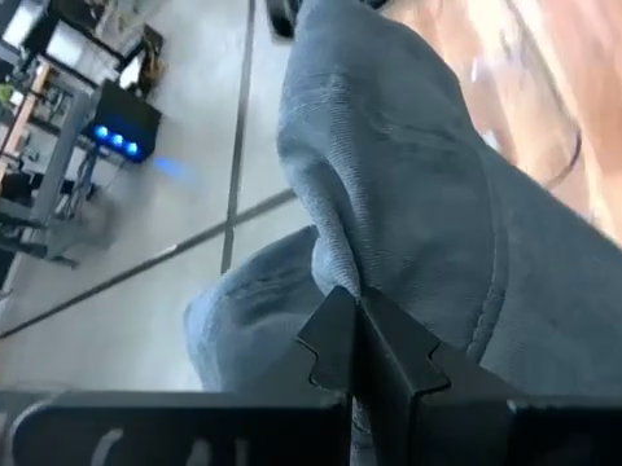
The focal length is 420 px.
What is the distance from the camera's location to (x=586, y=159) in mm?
334

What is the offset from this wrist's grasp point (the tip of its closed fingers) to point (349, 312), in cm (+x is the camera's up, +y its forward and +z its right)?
(0.3, -2.1, -0.5)

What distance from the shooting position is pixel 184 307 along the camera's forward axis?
7.353 ft

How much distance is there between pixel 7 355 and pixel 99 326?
1.758 meters

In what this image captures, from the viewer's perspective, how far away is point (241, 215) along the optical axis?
2.220 meters

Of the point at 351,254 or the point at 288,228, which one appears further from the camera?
the point at 288,228

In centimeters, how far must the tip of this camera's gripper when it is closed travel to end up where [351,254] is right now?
1.5

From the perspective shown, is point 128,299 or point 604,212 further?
point 128,299

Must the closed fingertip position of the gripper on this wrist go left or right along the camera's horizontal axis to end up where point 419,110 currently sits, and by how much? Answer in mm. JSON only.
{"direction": "right", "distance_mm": 25}

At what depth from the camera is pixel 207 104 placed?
3094 millimetres

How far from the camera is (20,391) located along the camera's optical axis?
2432mm

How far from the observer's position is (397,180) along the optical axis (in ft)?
0.431

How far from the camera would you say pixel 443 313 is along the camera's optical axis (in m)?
0.121

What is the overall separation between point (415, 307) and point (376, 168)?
0.142 feet

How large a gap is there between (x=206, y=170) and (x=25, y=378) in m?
2.268

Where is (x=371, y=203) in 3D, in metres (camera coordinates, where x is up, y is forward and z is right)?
(0.008, 0.122, 0.018)

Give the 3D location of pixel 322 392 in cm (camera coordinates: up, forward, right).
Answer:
(-2.2, 5.7, 0.2)

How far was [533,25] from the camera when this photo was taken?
0.419 meters

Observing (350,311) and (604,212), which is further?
(604,212)

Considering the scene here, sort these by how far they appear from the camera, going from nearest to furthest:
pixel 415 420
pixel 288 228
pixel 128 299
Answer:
1. pixel 415 420
2. pixel 288 228
3. pixel 128 299

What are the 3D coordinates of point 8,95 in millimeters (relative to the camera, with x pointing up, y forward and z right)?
(1002, 3091, -2196)

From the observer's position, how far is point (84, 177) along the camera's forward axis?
3507 millimetres

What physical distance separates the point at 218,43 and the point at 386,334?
3755 millimetres

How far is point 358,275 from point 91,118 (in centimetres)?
360.9

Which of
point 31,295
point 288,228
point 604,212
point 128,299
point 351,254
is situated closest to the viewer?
point 351,254

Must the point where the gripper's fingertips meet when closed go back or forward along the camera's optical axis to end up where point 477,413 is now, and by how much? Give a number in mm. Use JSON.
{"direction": "back", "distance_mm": 65}

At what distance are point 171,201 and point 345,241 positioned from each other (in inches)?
114.27
